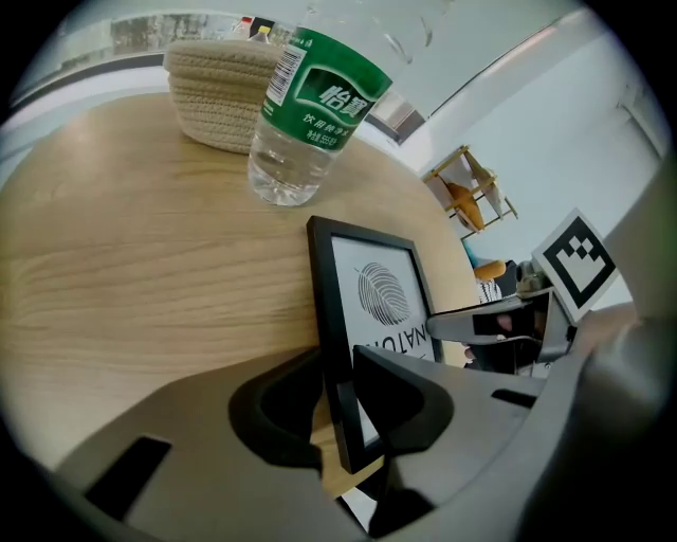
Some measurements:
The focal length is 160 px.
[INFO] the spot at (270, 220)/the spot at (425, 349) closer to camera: the spot at (270, 220)
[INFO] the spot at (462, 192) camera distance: 96 cm
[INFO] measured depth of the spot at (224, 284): 8 cm
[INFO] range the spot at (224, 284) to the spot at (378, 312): 11 cm
